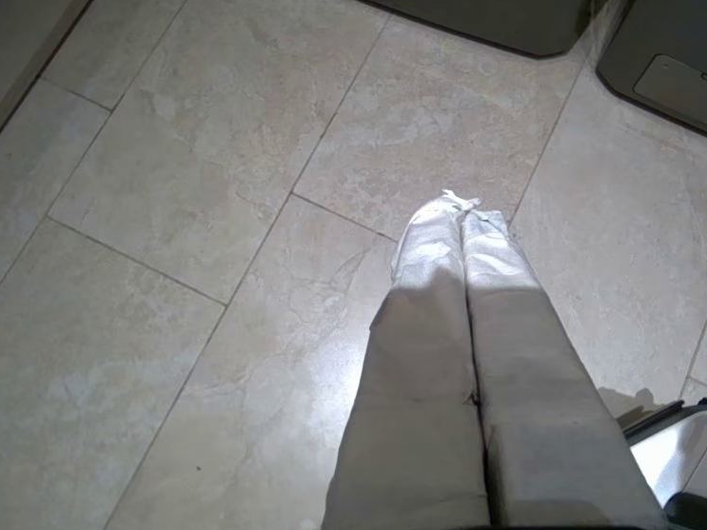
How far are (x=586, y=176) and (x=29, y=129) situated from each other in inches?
36.43

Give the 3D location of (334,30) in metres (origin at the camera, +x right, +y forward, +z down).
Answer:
(-0.032, 1.060, -0.401)

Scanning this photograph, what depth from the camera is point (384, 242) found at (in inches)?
38.07

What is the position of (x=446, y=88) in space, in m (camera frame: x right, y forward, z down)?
(0.156, 1.021, -0.294)

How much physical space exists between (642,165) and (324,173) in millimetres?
513

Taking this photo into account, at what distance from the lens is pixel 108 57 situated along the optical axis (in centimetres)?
108.9

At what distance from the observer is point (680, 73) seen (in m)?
0.861

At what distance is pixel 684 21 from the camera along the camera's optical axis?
77.5 cm

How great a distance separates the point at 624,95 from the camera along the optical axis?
3.194 ft

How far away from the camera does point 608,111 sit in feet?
3.240

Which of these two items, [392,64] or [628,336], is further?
[392,64]

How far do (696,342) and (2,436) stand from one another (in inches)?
40.93

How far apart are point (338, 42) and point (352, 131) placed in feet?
0.550

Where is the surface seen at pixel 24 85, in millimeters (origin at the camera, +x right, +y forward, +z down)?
(-552, 1077, -303)

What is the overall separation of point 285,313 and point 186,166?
29.7cm

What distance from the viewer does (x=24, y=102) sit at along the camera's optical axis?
1086 mm

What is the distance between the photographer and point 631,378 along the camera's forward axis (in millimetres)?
886

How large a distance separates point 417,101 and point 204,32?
389mm

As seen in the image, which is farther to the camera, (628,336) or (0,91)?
(0,91)

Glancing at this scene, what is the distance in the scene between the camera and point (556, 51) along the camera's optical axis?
0.989 m
